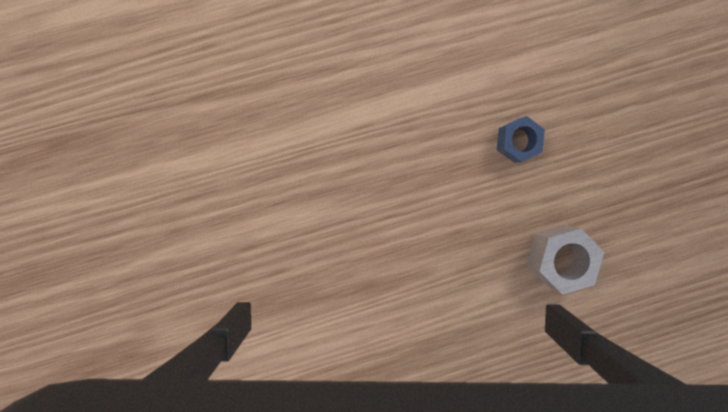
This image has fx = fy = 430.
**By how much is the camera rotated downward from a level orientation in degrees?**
85

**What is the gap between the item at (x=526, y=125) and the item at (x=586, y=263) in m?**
0.051

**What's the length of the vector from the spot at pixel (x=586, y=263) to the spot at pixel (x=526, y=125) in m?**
0.099

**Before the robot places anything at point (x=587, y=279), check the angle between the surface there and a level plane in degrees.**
1

